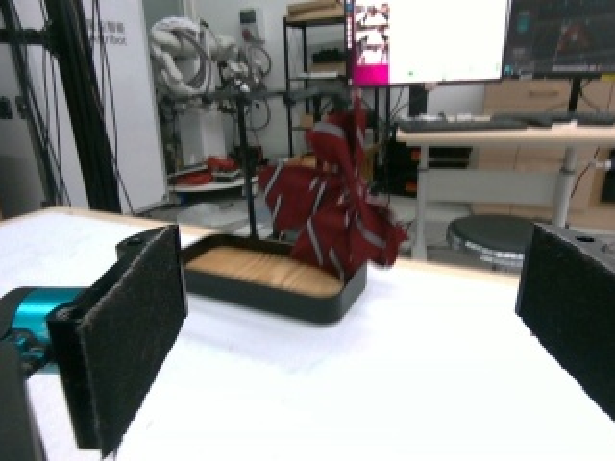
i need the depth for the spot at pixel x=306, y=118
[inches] Approximately 129.6 in
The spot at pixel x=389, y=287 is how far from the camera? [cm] Approximately 42.3 cm
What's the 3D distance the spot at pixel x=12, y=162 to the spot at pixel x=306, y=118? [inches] Approximately 78.0 in
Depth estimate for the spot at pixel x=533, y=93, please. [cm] Approximately 228.3 cm
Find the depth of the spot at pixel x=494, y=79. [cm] Approximately 165.9 cm
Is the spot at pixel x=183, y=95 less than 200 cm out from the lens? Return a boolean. False
